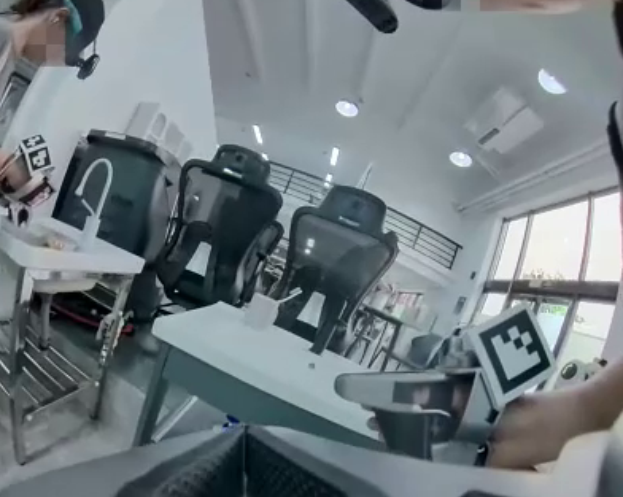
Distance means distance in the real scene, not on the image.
The straight-line distance between the spot at (186, 145) and the spot at (382, 172) is 16.5 feet.
Between the spot at (208, 208) and the spot at (186, 145), the lens is nearest to the spot at (208, 208).
Between the spot at (183, 405) and the spot at (107, 354), the distance is 1.5 feet.
The distance from the camera to the spot at (321, 159) comes out to 21.6 feet.
From the lens, the spot at (296, 135) is about 21.2 feet away.
The spot at (183, 405) is at a depth of 1.9 feet.
